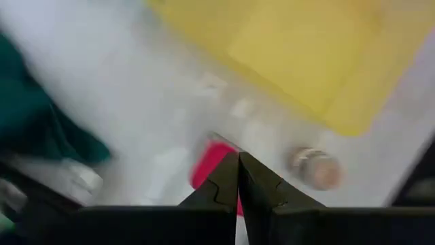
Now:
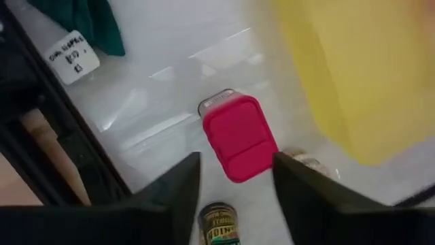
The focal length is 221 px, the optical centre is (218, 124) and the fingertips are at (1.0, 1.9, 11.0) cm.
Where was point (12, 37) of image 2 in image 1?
[30, 191]
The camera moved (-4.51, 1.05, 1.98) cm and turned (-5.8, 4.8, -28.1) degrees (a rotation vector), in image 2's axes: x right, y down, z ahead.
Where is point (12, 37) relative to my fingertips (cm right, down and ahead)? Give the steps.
Match in image 1: (30, 191)
Lens distortion: too large to triangulate
Estimated depth ≈ 19.7 cm
Right of the camera ≈ -18.6 cm
Down from the camera ≈ -7.9 cm
From the fingertips = (right, down, depth) - fingertips = (-18.6, -7.9, 19.7) - (1.0, 1.9, 11.0) = (-19.6, -9.8, 8.7) cm
If I closed now, would that point be between the fingertips? no
